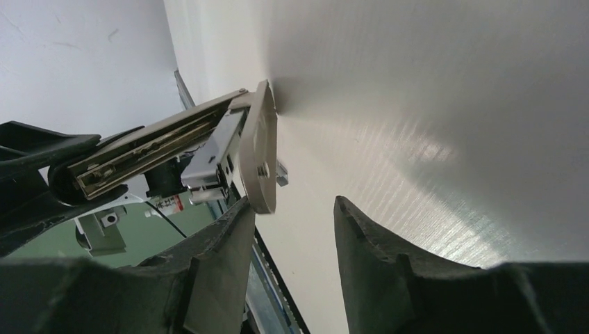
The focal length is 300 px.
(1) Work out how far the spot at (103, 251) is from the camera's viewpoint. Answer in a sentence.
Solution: The camera is separated from the spot at (103, 251) by 95.0 centimetres.
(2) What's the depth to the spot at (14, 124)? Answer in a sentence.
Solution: The photo places the spot at (14, 124) at a depth of 19.2 centimetres.
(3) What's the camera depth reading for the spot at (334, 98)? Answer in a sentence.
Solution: Relative to the camera, the spot at (334, 98) sits at a depth of 17.4 centimetres.
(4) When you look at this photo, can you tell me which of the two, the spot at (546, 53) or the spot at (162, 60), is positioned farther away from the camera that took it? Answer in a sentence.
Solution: Out of the spot at (546, 53) and the spot at (162, 60), the one further from the camera is the spot at (162, 60).
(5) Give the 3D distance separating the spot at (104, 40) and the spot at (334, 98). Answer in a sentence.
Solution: Measured in 3D, the distance from the spot at (104, 40) to the spot at (334, 98) is 71.1 centimetres.
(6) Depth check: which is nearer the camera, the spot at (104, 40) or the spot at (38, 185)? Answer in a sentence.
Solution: The spot at (104, 40) and the spot at (38, 185) differ in depth, and the closer of them is the spot at (38, 185).
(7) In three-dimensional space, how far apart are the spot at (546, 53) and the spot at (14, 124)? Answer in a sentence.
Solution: The distance separating the spot at (546, 53) and the spot at (14, 124) is roughly 27.4 centimetres.
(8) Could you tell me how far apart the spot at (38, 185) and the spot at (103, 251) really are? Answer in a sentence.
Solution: A string stretched from the spot at (38, 185) to the spot at (103, 251) would measure 94.3 centimetres.
